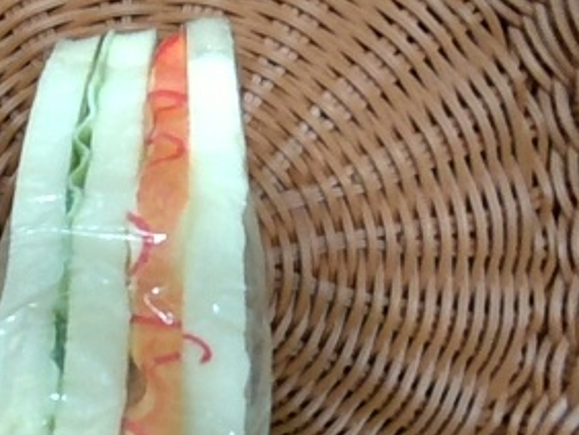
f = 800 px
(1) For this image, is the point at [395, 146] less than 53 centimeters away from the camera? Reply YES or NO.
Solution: YES
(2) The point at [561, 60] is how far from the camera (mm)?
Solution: 217
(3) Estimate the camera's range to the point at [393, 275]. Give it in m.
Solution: 0.234
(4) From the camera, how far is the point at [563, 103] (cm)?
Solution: 22.1
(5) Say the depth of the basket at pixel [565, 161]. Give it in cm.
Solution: 22.4
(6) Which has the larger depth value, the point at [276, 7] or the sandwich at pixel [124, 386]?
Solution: point at [276, 7]
